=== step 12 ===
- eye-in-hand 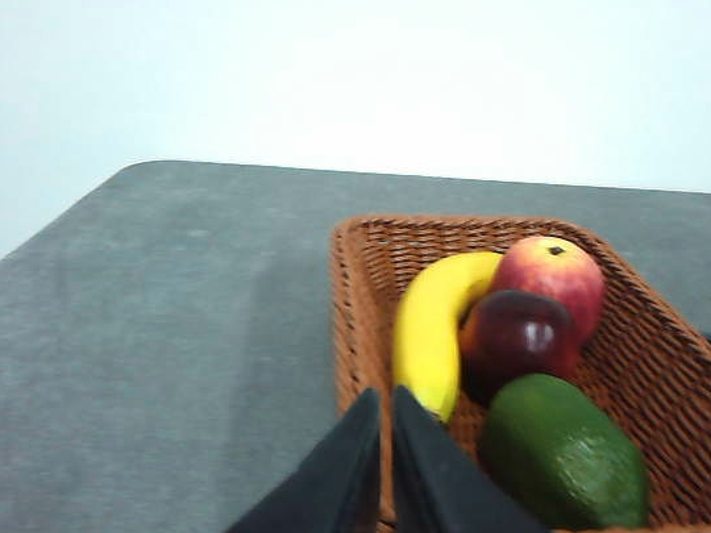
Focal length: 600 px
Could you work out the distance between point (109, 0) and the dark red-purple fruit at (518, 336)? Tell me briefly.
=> ~57.7 cm
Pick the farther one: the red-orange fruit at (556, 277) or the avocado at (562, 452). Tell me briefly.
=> The red-orange fruit is the more distant one.
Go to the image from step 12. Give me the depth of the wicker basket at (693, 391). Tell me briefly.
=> Somewhere near 29.1 cm.
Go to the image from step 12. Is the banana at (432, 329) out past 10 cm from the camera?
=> Yes
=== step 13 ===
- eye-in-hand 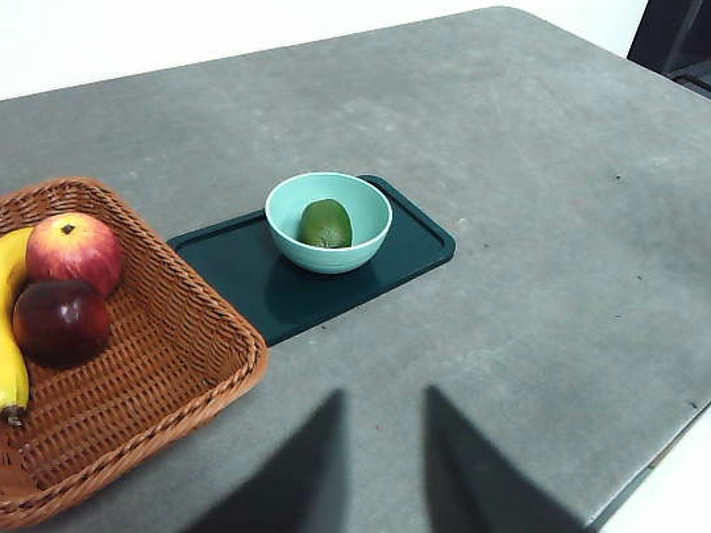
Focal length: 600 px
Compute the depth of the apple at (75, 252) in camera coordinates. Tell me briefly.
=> Approximately 47.1 cm.
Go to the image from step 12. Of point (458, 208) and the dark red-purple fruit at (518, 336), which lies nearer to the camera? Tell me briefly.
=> It looks like the dark red-purple fruit at (518, 336) is nearer.
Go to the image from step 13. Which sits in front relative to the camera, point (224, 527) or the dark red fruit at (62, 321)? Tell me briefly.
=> Going with point (224, 527).
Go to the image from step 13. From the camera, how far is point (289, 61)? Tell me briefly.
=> 91.2 cm or so.
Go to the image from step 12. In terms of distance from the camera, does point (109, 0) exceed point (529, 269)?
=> Yes
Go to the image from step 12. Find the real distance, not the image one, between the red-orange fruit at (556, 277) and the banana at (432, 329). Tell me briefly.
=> 8.2 cm or so.
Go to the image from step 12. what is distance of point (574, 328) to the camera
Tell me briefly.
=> The depth is 31.9 cm.
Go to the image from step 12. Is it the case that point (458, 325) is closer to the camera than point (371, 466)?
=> No
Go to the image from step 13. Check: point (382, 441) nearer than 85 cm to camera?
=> Yes
